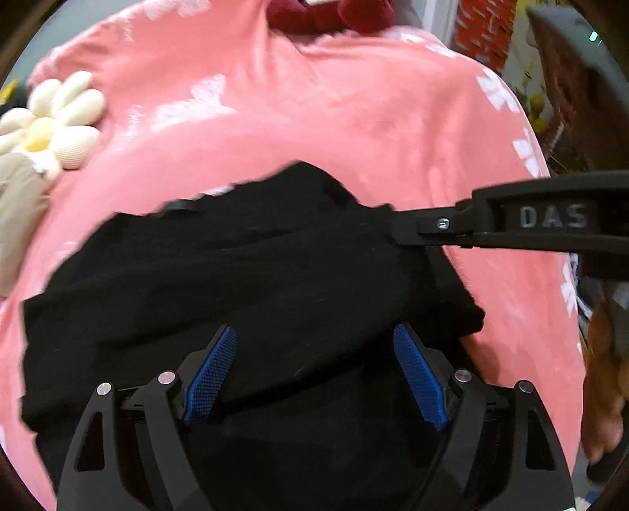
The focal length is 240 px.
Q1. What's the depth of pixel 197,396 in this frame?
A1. Pixel 197,396 sits about 6.7 cm away.

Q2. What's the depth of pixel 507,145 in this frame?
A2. Pixel 507,145 sits about 30.5 cm away.

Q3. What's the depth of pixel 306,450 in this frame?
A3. Pixel 306,450 sits about 10.6 cm away.

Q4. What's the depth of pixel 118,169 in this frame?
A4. Pixel 118,169 sits about 28.8 cm away.

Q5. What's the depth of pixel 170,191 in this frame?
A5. Pixel 170,191 sits about 23.7 cm away.

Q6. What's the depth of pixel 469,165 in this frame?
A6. Pixel 469,165 sits about 31.4 cm away.

